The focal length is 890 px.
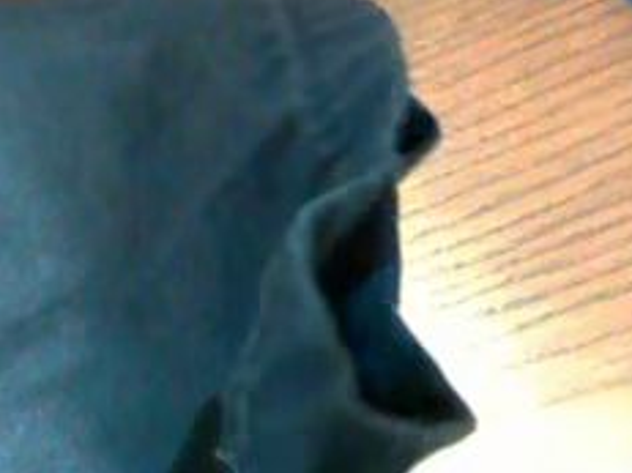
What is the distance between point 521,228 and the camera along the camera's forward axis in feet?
0.754

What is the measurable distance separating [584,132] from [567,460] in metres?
0.086

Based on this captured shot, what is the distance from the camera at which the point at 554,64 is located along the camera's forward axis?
220 millimetres

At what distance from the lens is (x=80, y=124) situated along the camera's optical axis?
0.210m

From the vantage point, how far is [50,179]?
21.4 cm

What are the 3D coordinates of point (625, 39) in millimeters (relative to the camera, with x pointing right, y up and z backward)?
(75, 49, -218)

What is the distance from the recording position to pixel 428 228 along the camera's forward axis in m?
0.231

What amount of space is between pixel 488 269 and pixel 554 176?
0.094 ft

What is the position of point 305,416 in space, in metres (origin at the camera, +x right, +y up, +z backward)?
(-0.001, -0.017, -0.090)

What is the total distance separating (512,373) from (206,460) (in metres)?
0.169

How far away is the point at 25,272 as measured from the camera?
221mm

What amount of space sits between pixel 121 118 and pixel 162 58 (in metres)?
0.018

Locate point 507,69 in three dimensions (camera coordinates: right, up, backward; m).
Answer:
(0.047, 0.042, -0.221)

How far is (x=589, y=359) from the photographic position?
0.237 metres

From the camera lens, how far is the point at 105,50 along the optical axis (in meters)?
0.206

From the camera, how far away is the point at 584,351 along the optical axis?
0.775ft
